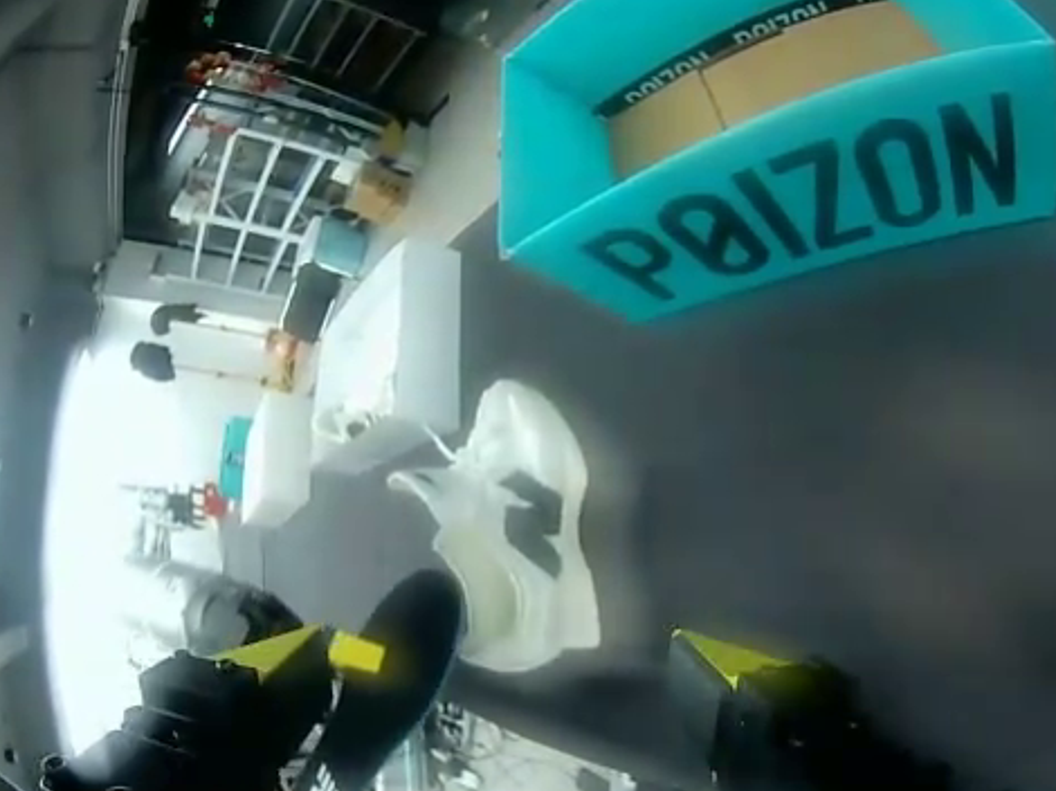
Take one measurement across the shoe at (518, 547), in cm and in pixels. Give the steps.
Real size ≈ 22.5 cm
Endpoints: (471, 431), (561, 652)
Size in pixels = √((561 - 471)² + (652 - 431)²) = 239 px
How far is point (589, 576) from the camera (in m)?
0.42
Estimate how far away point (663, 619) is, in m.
0.36
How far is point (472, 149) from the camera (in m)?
2.32
